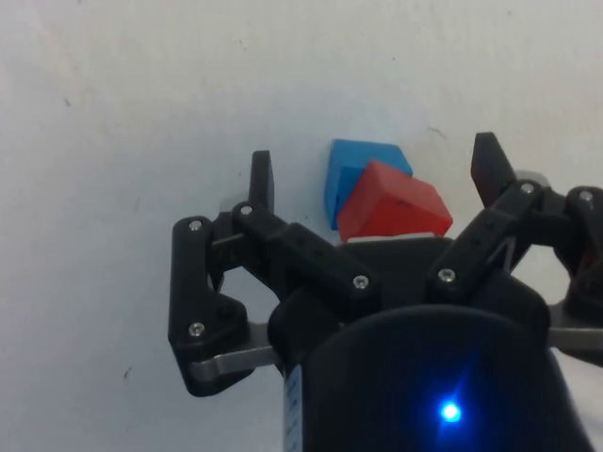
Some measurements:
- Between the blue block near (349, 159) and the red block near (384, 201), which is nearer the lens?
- The red block.
